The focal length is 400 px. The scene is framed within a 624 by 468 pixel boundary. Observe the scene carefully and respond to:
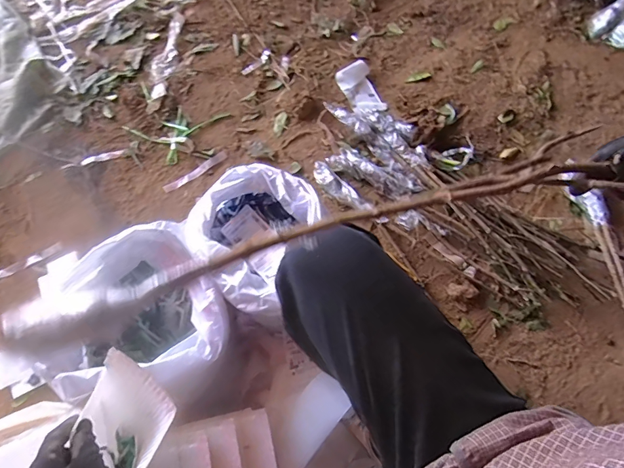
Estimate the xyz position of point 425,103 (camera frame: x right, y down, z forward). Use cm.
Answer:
(28.4, -32.9, 100.4)

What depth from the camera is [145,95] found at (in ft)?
3.47

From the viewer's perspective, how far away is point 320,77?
105.7 cm

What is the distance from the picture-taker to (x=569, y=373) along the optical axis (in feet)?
2.63

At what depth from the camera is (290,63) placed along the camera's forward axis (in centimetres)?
107.1

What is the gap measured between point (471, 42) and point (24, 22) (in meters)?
1.25

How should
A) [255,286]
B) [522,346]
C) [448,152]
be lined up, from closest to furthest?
[255,286], [522,346], [448,152]

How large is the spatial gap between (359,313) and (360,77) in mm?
754

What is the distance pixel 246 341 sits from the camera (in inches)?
31.24

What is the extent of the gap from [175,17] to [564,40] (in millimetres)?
1047

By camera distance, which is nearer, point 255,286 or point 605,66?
point 255,286

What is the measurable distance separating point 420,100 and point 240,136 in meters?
0.47

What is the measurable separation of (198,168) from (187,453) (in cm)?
64.2

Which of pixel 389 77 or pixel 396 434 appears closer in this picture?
pixel 396 434

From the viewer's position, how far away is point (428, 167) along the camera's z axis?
907mm

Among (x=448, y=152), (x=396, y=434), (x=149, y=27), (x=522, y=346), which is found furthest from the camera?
(x=149, y=27)

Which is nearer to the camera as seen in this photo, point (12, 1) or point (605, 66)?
point (605, 66)

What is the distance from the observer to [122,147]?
1.00 meters

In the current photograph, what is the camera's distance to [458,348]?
0.50 metres

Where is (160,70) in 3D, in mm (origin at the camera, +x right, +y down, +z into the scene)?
(-411, -442, 1068)

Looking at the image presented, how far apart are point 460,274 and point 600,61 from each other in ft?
2.24

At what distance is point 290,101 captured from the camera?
1.04 m

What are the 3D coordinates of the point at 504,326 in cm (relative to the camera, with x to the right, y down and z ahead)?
(40.0, 19.3, 83.5)
